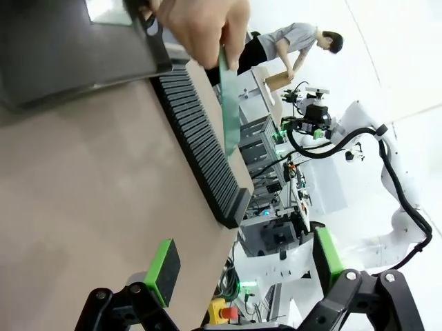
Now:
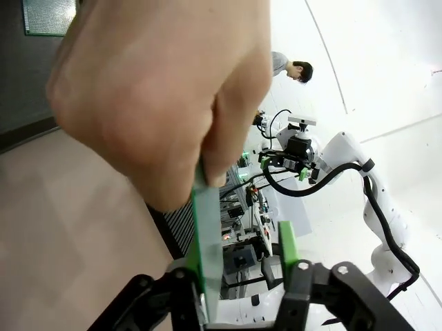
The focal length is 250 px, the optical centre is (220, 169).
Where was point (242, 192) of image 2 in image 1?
[280, 168]
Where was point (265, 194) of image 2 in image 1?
[302, 170]
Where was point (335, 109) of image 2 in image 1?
[370, 86]
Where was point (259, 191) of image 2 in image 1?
[297, 167]
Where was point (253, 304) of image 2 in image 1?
[281, 258]
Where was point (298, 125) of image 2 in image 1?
[315, 94]
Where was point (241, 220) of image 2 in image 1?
[279, 196]
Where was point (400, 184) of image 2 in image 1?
[437, 163]
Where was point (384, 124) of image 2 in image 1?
[419, 101]
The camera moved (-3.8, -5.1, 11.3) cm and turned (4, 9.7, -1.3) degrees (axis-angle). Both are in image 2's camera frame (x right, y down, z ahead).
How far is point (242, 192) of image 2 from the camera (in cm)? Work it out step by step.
Match in image 1: (280, 168)
Lens distortion: small
Corrected for the turn = (280, 168) rotated by (-4, -9.7, 1.3) degrees = (236, 186)
Disparity in x = 236 - 242 = -6 px, too small to triangulate
Depth ~ 250.2 cm
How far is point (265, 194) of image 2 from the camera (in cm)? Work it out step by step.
Match in image 1: (302, 170)
Lens distortion: small
Corrected for the turn = (302, 170) rotated by (-4, -9.7, 1.3) degrees = (257, 188)
Disparity in x = 257 - 265 = -8 px, too small to triangulate
Depth ~ 273.3 cm
